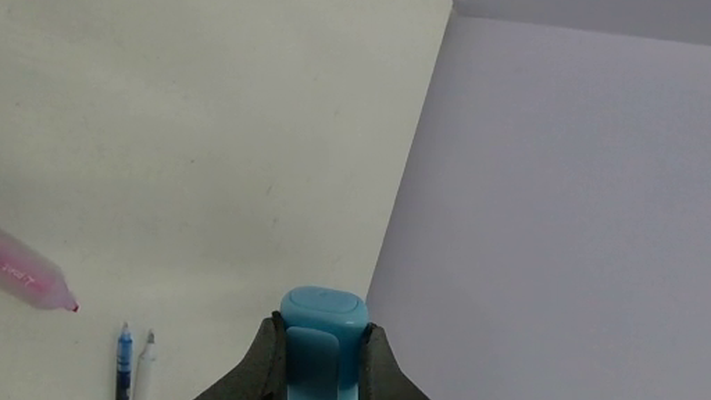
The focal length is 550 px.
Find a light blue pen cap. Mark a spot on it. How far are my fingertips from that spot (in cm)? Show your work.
Where the fingertips would meet: at (331, 336), depth ≈ 14.9 cm
Light blue pen cap: at (325, 320), depth ≈ 13.5 cm
Ahead = object depth - fingertip depth = 13.5 - 14.9 = -1.4 cm
Right of the fingertips ≈ -0.1 cm
Down from the fingertips ≈ -0.6 cm
Straight-line distance = sqrt(ahead^2 + right^2 + down^2) = sqrt((-1.4)^2 + (-0.1)^2 + (-0.6)^2) = 1.5 cm
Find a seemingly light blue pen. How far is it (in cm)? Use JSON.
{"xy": [125, 343], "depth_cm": 40.3}
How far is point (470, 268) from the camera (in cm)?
75.7
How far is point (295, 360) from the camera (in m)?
0.115
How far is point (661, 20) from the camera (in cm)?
60.4
